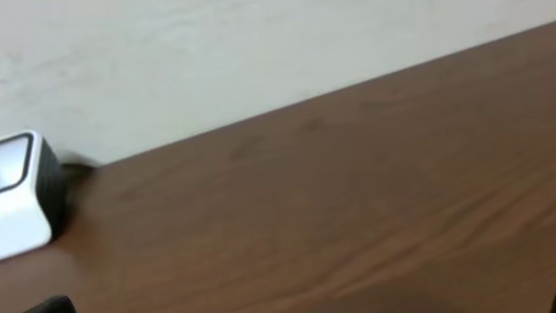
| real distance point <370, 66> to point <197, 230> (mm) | 317 |
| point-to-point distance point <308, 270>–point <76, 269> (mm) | 228 |
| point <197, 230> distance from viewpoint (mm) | 432 |
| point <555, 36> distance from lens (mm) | 560 |
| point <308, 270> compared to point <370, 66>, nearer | point <308, 270> |
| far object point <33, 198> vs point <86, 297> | point <33, 198> |
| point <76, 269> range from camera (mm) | 435 |
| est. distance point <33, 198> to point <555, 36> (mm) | 619 |
